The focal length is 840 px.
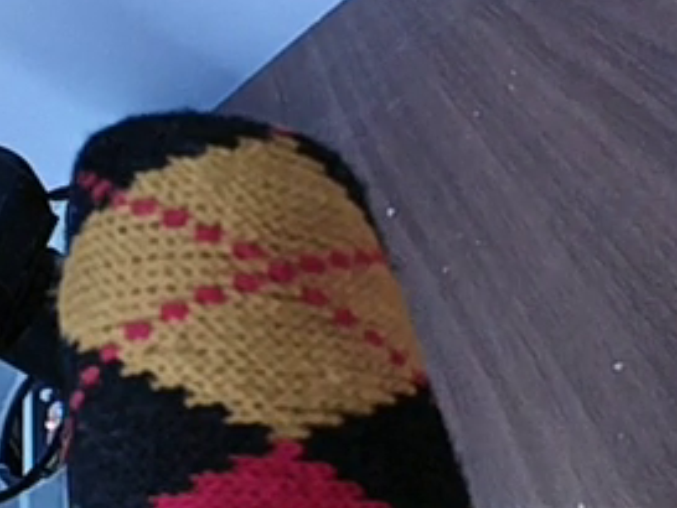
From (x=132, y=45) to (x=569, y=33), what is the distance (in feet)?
1.057

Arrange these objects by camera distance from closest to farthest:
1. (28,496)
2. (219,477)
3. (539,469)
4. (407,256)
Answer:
1. (219,477)
2. (539,469)
3. (407,256)
4. (28,496)

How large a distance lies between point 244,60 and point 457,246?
0.314 meters

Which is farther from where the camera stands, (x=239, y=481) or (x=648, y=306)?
(x=648, y=306)

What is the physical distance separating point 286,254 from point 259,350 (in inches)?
0.42

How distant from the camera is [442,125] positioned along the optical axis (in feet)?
1.265

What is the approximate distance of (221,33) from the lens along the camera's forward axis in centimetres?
57.8

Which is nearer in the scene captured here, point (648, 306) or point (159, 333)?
point (159, 333)

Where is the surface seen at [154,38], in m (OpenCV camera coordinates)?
(-0.128, -0.152, 0.568)

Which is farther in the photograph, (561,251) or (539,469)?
(561,251)

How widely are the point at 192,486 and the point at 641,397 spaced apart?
210 millimetres

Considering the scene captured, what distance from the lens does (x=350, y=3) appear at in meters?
0.506

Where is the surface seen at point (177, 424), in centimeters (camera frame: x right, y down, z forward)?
(-1.5, 1.5, 7.4)

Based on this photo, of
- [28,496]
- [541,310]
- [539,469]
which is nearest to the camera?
[539,469]

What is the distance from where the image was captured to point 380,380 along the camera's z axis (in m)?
0.082

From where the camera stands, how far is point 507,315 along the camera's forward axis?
0.301m

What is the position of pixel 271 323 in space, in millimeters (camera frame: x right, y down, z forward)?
(-6, 7, 79)

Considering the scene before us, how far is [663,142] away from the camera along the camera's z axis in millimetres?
300

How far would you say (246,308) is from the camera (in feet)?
0.259

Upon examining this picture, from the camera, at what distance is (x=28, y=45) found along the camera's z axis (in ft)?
1.792

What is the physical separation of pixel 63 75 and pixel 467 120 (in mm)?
323

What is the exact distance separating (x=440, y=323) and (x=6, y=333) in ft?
0.632

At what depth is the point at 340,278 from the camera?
85mm
